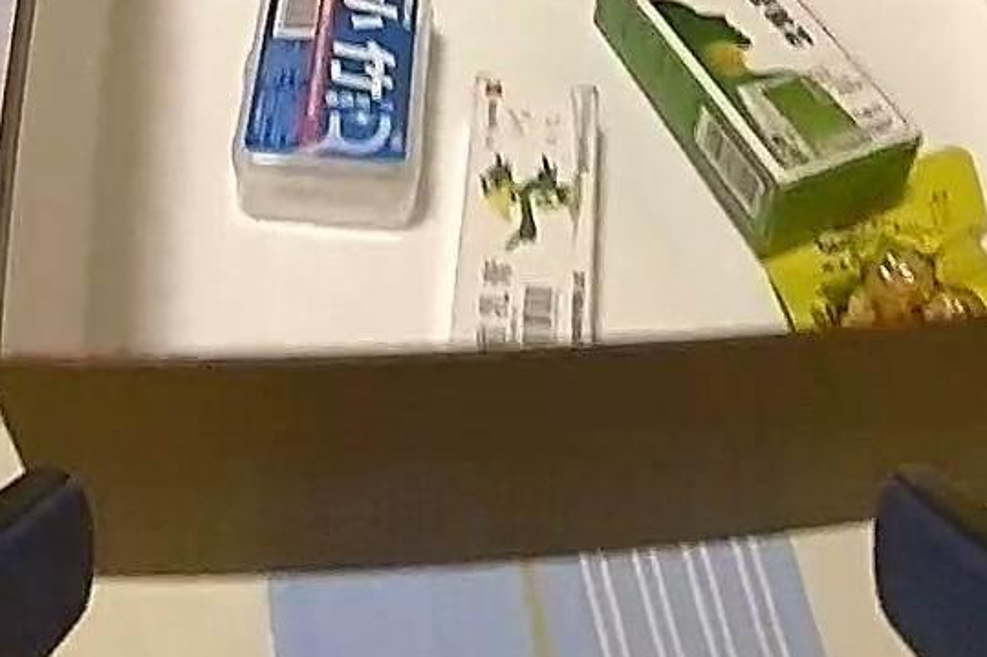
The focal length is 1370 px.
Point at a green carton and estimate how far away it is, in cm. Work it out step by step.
Pixel: (751, 81)
Edge pixels: (673, 137), (829, 28)
Apparent span = √((829 − 673)² + (137 − 28)²) = 190 px
Actual span ≈ 6.4 cm
Depth = focal length × actual span / apparent span = 1370 × 6.4 / 190 = 46.1 cm
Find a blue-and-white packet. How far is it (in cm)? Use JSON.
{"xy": [334, 94], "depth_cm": 41.5}
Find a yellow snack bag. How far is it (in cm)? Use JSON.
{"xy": [907, 258], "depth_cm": 41.6}
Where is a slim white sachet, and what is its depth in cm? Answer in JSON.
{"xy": [531, 218], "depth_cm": 40.1}
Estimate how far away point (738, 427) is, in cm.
30.5
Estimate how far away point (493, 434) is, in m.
0.293
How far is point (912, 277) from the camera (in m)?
0.411
